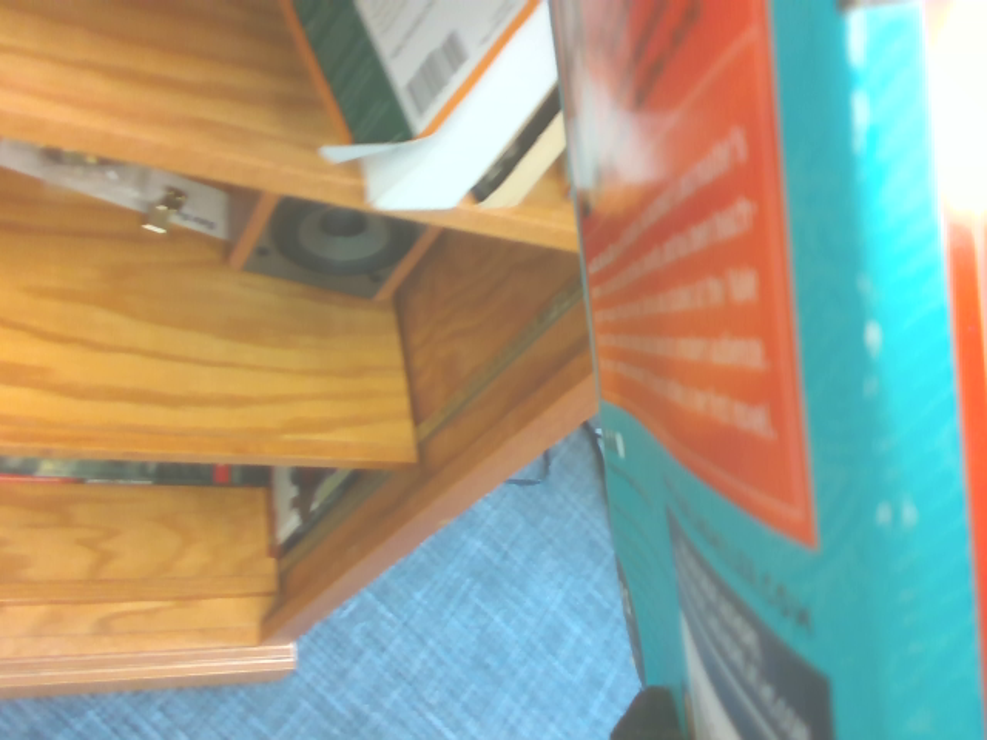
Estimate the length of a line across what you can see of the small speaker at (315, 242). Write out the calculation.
Actual size ≈ 11.6 cm
Edge pixels: (262, 230), (398, 262)
Size in the image = √((398 − 262)² + (262 − 230)²) = 140 px
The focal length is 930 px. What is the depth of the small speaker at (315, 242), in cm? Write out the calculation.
Distance from the camera = focal length × actual size / size in the image = 930 × 11.6 / 140 = 77.1 cm
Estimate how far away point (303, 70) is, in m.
0.488
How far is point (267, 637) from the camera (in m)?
1.029
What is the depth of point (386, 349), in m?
0.845
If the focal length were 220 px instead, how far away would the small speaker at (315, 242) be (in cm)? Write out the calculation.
Distance from the camera = focal length × actual size / size in the image = 220 × 11.6 / 140 = 18.2 cm
